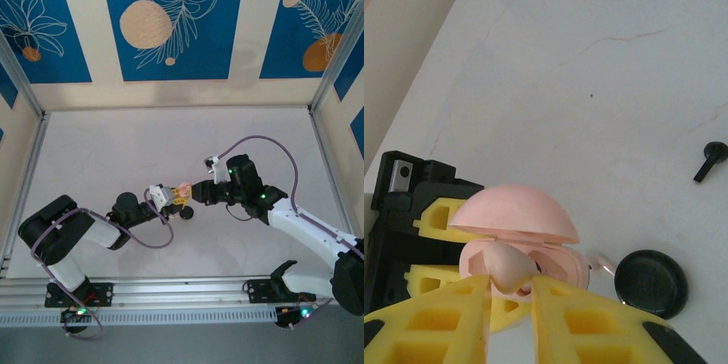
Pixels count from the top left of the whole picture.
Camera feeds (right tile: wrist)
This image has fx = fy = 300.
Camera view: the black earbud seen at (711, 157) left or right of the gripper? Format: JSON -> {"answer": "right"}
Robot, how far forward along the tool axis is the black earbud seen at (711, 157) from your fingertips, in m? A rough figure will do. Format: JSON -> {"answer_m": 0.13}
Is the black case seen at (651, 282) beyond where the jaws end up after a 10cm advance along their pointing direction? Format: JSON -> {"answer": false}
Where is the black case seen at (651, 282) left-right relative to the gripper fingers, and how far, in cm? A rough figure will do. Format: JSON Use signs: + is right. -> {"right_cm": 10}
